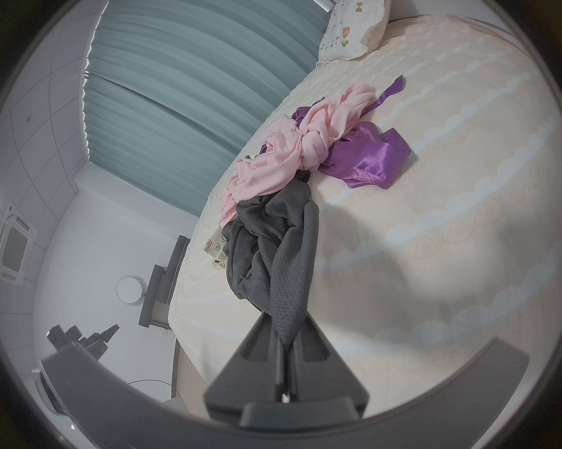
Prompt: Depth of the surface at (160, 138) from the viewer? Answer in m.
Response: 1.398 m

Prompt: Depth of the surface at (315, 100) from the viewer? Answer in m.
Response: 0.376 m

Prompt: Depth of the surface at (416, 230) from the viewer? Answer in m.
Response: 0.095 m

Prompt: Depth of the surface at (356, 193) from the viewer? Answer in m.
Response: 0.158 m

Prompt: Depth of the surface at (258, 222) from the viewer? Answer in m.
Response: 0.188 m

Prompt: Depth of the surface at (386, 309) from the viewer? Answer in m.
Response: 0.090 m

